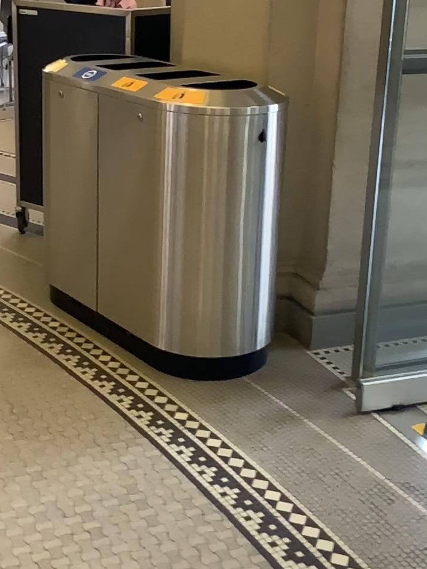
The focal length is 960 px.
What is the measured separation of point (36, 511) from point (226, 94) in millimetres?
1440

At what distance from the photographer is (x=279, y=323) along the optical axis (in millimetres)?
3795

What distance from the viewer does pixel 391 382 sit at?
11.3 ft

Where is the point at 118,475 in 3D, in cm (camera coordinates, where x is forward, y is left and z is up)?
(281, 28, -55)

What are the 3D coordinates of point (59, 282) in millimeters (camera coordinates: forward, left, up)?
(3967, 639, 7)

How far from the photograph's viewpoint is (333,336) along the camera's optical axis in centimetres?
366

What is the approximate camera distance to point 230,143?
10.2ft

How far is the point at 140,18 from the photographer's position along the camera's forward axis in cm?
406

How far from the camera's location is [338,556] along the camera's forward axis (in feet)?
8.23

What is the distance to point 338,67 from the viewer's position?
3483 mm

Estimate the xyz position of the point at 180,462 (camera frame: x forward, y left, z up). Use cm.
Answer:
(290, 10, -52)

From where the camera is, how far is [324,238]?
12.0 ft

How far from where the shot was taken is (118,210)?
11.2 ft
